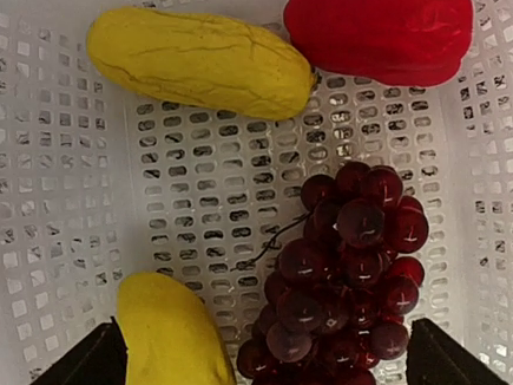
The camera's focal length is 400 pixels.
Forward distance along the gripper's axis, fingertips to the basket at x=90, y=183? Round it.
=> approx. 11 cm
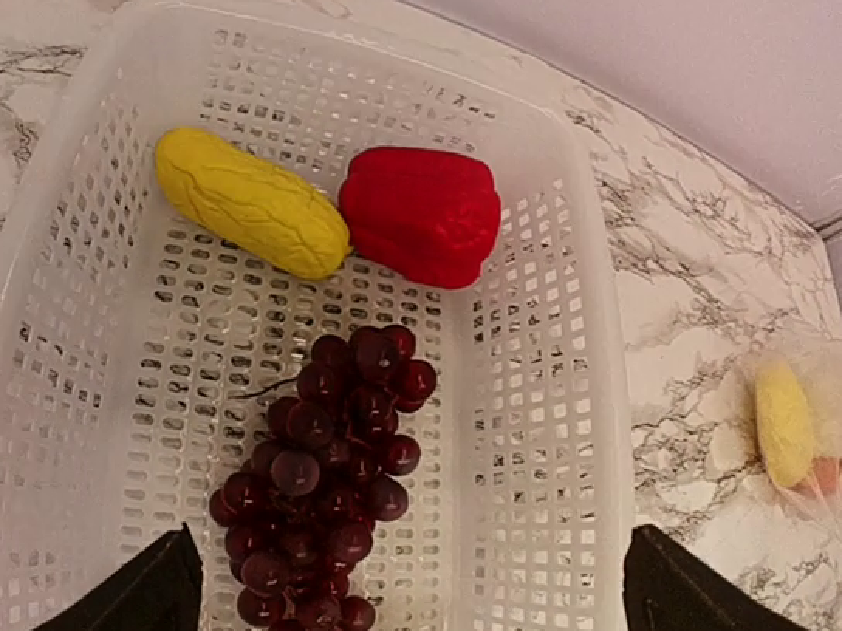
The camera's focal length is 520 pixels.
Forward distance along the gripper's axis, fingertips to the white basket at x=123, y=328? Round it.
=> approx. 15 cm
